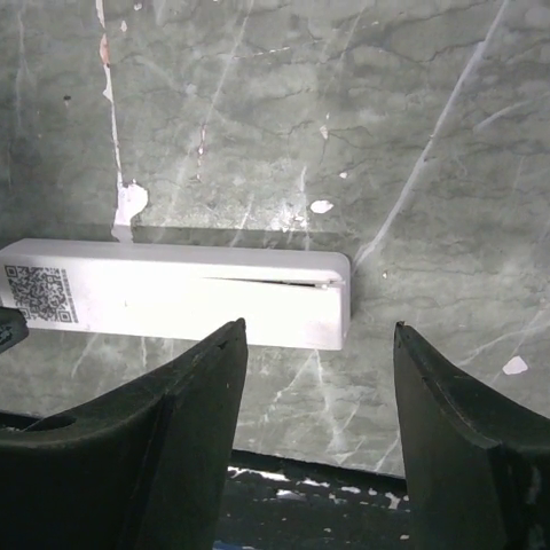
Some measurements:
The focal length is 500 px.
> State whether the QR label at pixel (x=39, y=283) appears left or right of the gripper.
left
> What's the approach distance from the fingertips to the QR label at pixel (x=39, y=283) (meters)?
0.046
